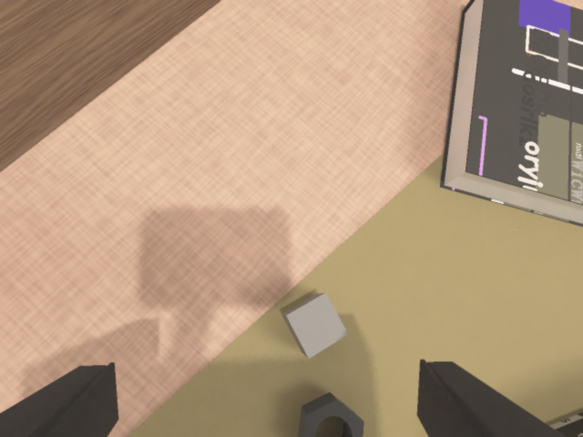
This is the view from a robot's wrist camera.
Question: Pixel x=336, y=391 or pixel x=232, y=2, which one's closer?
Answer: Pixel x=336, y=391

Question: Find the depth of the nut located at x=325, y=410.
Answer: About 0.15 m

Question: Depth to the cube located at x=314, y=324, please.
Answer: About 0.15 m

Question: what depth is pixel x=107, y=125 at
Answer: About 0.18 m

